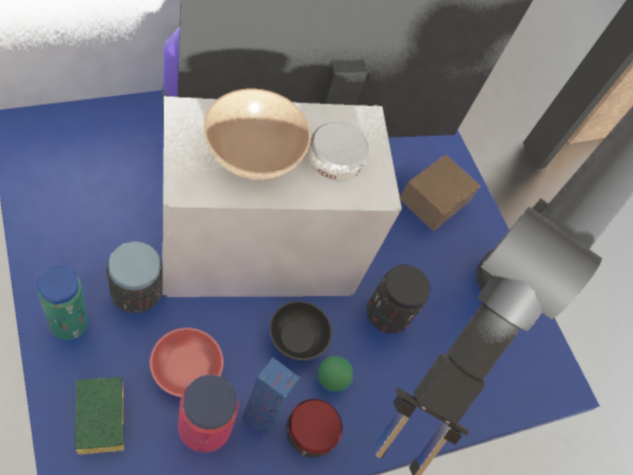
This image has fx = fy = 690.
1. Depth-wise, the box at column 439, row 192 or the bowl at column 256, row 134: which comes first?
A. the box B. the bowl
B.
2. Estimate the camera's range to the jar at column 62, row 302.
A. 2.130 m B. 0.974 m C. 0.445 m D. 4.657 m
B.
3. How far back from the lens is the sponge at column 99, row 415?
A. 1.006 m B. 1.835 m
A.
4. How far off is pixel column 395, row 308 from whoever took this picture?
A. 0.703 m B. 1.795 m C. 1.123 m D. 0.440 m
C.
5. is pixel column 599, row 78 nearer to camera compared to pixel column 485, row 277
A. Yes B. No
B.
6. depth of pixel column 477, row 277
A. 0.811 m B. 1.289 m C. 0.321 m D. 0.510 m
B.
